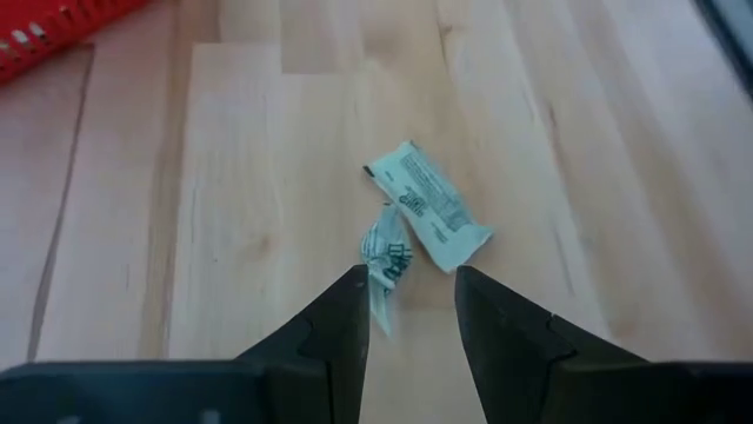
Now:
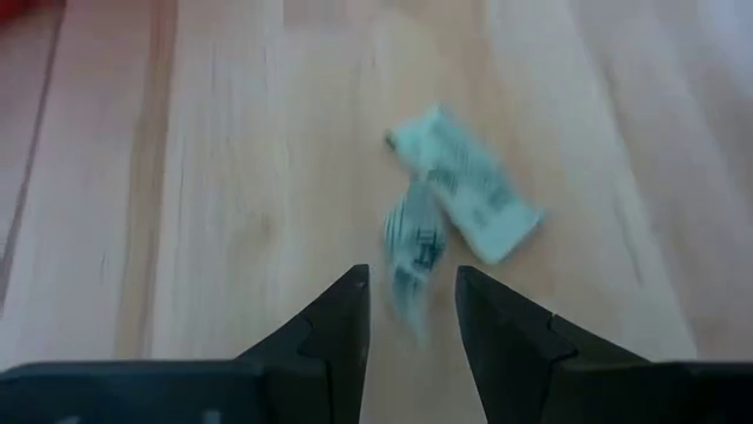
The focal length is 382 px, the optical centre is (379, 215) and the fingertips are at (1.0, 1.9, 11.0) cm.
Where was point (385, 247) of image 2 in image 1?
[362, 258]
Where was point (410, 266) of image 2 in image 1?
[382, 274]
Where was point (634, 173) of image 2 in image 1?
[570, 199]
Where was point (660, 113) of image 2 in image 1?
[594, 151]
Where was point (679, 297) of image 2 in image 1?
[602, 301]
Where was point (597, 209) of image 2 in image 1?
[537, 228]
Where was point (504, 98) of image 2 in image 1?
[464, 135]
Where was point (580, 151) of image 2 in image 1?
[526, 180]
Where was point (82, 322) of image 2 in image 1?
[111, 326]
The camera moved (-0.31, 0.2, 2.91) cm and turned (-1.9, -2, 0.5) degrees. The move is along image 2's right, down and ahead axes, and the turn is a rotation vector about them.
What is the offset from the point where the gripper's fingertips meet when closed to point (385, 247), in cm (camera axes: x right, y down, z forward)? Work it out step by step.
In image 1: (362, 258)
Lens distortion: small
With the camera's turn undone = (362, 258) rotated by (1.9, 2, -0.5) degrees = (376, 245)
Shift in x = 376 − 385 = -9 px, too small to triangulate
Estimated depth ≈ 13.0 cm
Right of the camera = (x − centre x) × depth / focal length = (385 − 379) × 13.0 / 382 = 0.2 cm
Down from the camera = (y − centre y) × depth / focal length = (247 − 215) × 13.0 / 382 = 1.1 cm
From the fingertips = (right, down, depth) − fingertips = (0.2, 1.1, 13.0) − (1.0, 1.9, 11.0) = (-0.8, -0.8, 2.0) cm
Is that point where the fingertips would close? no
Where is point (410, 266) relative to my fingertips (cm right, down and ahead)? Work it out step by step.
In image 1: (382, 274)
Lens distortion: small
With the camera's turn undone = (382, 274) rotated by (1.9, 2, -0.5) degrees = (396, 261)
Shift in x = 396 − 410 = -14 px
Pixels from centre = 396 − 379 = 17 px
Depth = (focal length × move right − pixels from centre × move ahead) / shift = (382 × (-0.31) − 17 × 2.91) / (-14) = (-118.42 − 49.47) / (-14) = -167.89 / (-14) = 12.0 cm
Right of the camera = (x − centre x) × depth / focal length = (410 − 379) × 12.0 / 382 = 1.0 cm
Down from the camera = (y − centre y) × depth / focal length = (266 − 215) × 12.0 / 382 = 1.6 cm
From the fingertips = (right, down, depth) − fingertips = (1.0, 1.6, 12.0) − (1.0, 1.9, 11.0) = (0.0, -0.3, 1.0) cm
Is that point where the fingertips would close? maybe
